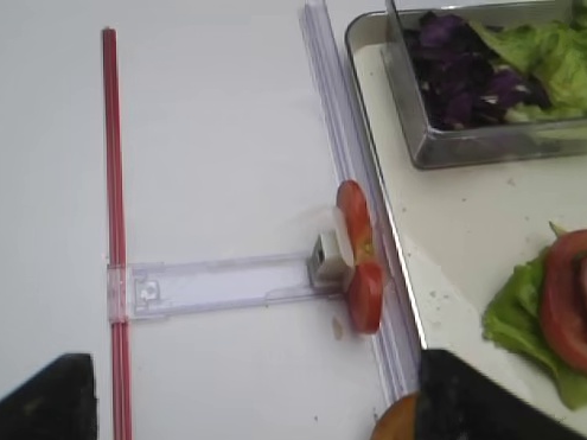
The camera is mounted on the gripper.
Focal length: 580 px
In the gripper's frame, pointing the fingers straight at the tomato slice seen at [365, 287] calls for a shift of 6.5 cm to the right and 6.6 cm down.
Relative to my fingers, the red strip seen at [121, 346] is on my left.
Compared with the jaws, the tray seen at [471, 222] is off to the right.
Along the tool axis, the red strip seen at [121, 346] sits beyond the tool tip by 21.7 cm.
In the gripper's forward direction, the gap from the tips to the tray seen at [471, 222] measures 28.5 cm.
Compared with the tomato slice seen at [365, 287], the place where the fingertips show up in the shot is lower.
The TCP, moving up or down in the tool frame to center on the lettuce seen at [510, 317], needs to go 9.8 cm down.
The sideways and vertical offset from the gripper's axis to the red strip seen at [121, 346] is 8.1 cm to the left and 11.5 cm down.
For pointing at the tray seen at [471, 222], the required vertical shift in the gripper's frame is down.
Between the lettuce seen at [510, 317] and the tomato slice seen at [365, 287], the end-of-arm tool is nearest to the tomato slice.
